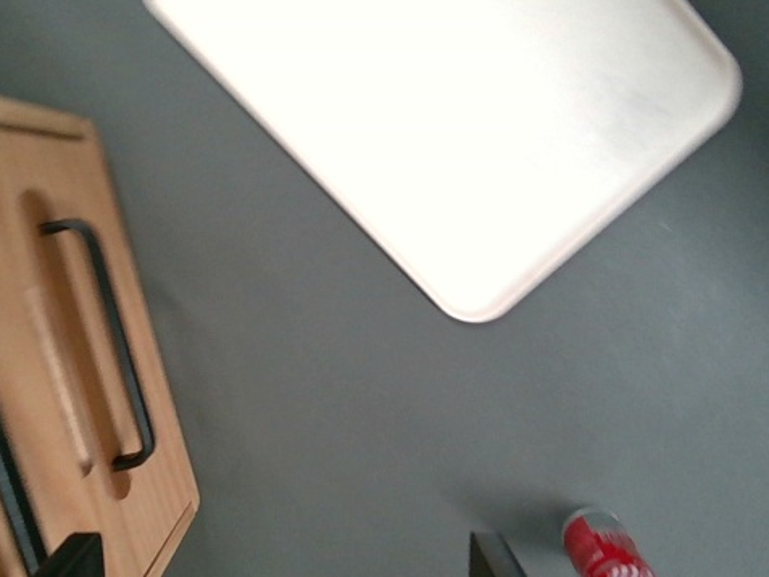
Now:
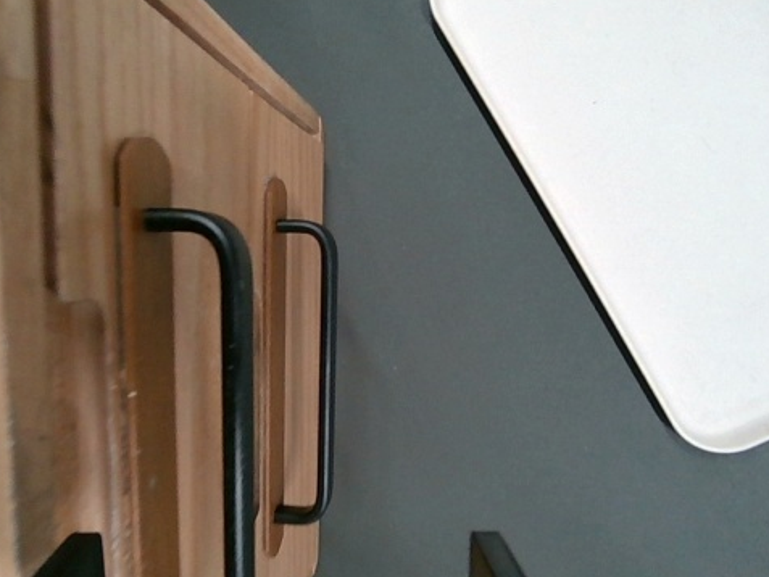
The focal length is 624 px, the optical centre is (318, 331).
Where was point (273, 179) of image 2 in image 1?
[26, 192]
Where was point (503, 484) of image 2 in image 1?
[329, 393]
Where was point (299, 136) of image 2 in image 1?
[56, 145]
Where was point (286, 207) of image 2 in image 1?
[52, 211]
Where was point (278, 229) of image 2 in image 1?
[42, 233]
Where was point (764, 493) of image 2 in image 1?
[529, 345]
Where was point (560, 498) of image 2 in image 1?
[377, 392]
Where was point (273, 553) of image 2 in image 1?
[121, 495]
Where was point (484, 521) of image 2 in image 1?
[323, 428]
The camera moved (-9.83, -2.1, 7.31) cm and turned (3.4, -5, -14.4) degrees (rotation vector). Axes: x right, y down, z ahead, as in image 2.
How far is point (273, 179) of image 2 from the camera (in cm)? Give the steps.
In image 1: (26, 192)
Lens distortion: small
Corrected for the turn = (26, 192) rotated by (-3.4, 5, 14.4) degrees = (130, 176)
Parallax in x = 130 − 273 = -143 px
Pixels from centre = 130 − 318 = -188 px
Depth = (focal length × move right − pixels from centre × move ahead) / parallax = (624 × (-9.83) − (-188) × 7.31) / (-143) = (-6133.92 − (-1374.28)) / (-143) = -4759.64 / (-143) = 33.3 cm
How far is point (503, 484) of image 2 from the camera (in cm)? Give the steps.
In image 1: (329, 393)
Lens distortion: small
Corrected for the turn = (329, 393) rotated by (-3.4, 5, 14.4) degrees = (363, 438)
Parallax in x = 363 − 503 = -140 px
Pixels from centre = 363 − 318 = 45 px
Depth = (focal length × move right − pixels from centre × move ahead) / parallax = (624 × (-9.83) − 45 × 7.31) / (-140) = (-6133.92 − 328.95) / (-140) = -6462.87 / (-140) = 46.2 cm
